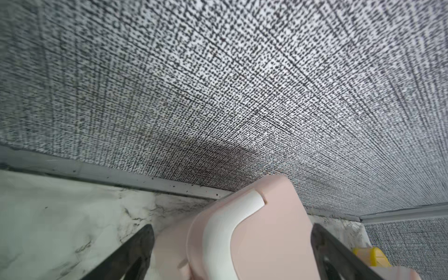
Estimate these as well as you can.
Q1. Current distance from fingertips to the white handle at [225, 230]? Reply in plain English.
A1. Straight-line range from the fingertips to the white handle at [225, 230]: 3.5 cm.

